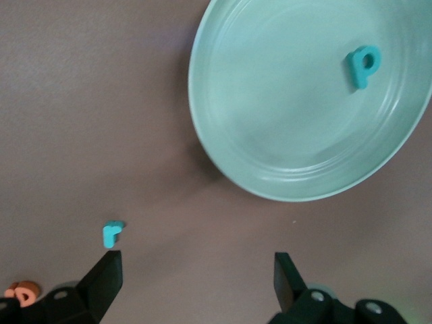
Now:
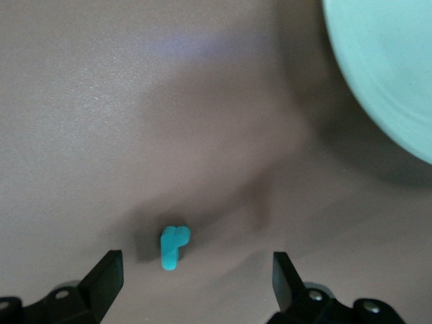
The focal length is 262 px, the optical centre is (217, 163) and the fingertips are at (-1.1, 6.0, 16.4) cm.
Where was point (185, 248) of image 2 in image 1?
[119, 234]
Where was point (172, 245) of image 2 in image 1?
[110, 233]
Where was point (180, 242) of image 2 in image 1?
[116, 231]
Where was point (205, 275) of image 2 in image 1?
[133, 250]
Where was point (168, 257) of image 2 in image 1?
[108, 240]
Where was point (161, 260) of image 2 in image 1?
[103, 241]
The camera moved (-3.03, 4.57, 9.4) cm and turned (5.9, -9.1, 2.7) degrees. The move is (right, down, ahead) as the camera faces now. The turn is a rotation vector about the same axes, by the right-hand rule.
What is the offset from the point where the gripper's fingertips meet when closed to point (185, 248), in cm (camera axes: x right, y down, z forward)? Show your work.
In image 1: (119, 234)
Lens distortion: small, but there's too little parallax to triangulate reliably
Depth: about 16.1 cm
Right of the camera = (x - centre x) * depth / focal length = (185 - 217) * 16.1 / 262 = -2.0 cm
Down from the camera = (y - centre y) * depth / focal length = (248 - 163) * 16.1 / 262 = 5.2 cm
Offset = (right, down, depth) - fingertips = (-2.0, 5.2, 16.1) - (-1.1, 6.0, 16.4) = (-0.9, -0.8, -0.3) cm
Between the fingers? yes
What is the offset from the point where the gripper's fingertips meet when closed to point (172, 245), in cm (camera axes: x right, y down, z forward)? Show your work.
In image 1: (110, 233)
Lens distortion: small
Without the rotation = (110, 233) rotated by (-5.9, 9.1, -2.7) degrees = (157, 263)
Parallax in y = 263 - 245 = 18 px
Pixels from centre = 263 - 163 = 100 px
Depth = (focal length * move down - pixels from centre * move ahead) / parallax = (262 * 4.57 - 100 * 9.4) / 18 = (1197.34 - 940) / 18 = 257.34 / 18 = 14.3 cm
Right of the camera = (x - centre x) * depth / focal length = (172 - 217) * 14.3 / 262 = -2.5 cm
Down from the camera = (y - centre y) * depth / focal length = (245 - 163) * 14.3 / 262 = 4.5 cm
Offset = (right, down, depth) - fingertips = (-2.5, 4.5, 14.3) - (-1.1, 6.0, 16.4) = (-1.4, -1.5, -2.1) cm
Between the fingers? maybe
